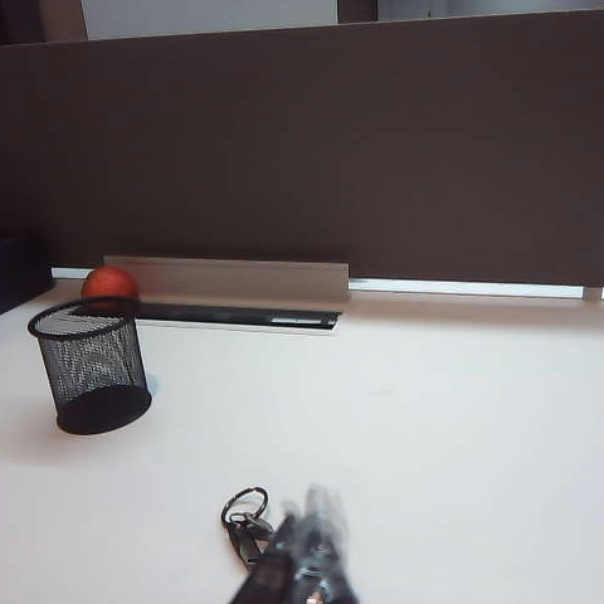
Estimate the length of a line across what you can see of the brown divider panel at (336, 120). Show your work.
Real size ~ 29.3 cm
Opposite edges: (336, 27), (336, 261)
Apparent size = 261 - 27 = 234 px
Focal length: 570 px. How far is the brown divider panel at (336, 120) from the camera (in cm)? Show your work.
Depth = focal length * real size / apparent size = 570 * 29.3 / 234 = 71.4 cm
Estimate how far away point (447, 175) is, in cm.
72.0
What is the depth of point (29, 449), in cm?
49.1
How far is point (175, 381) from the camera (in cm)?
59.5
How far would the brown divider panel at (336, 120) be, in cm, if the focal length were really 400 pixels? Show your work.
Depth = focal length * real size / apparent size = 400 * 29.3 / 234 = 50.1 cm
